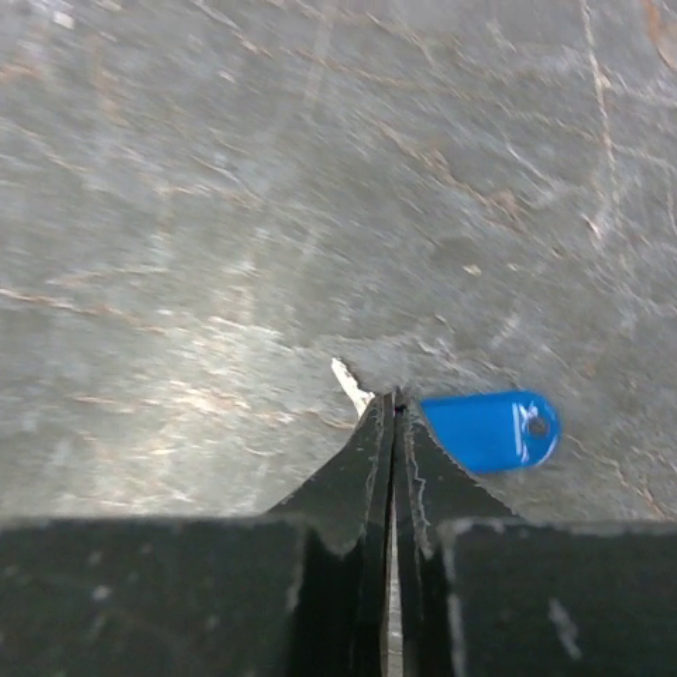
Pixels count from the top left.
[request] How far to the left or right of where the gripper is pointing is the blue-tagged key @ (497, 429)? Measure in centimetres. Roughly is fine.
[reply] Something like 3 cm right.
